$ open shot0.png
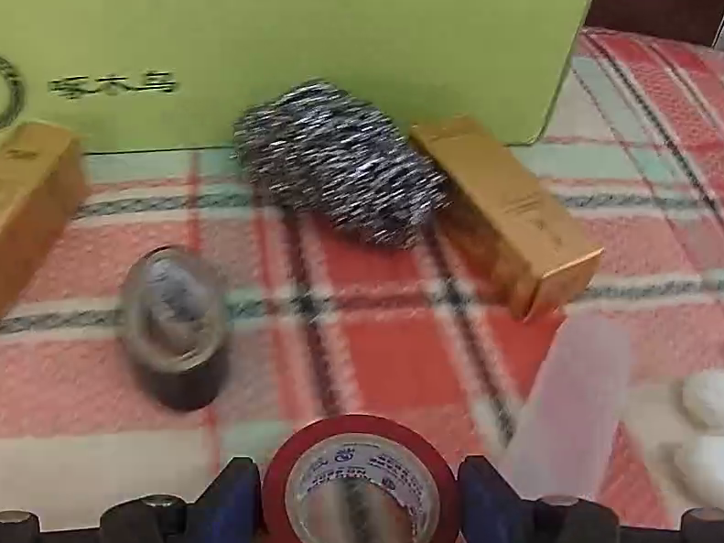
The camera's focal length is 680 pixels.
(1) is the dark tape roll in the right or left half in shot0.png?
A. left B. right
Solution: A
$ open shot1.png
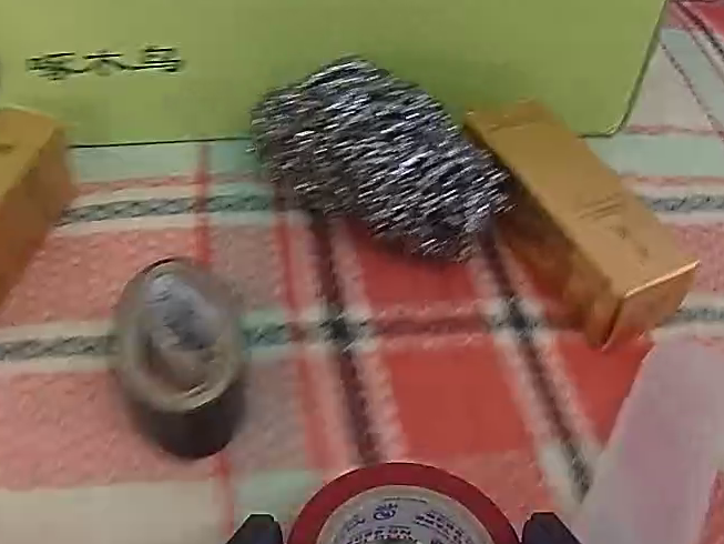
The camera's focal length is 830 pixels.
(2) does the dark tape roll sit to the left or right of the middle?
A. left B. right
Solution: A
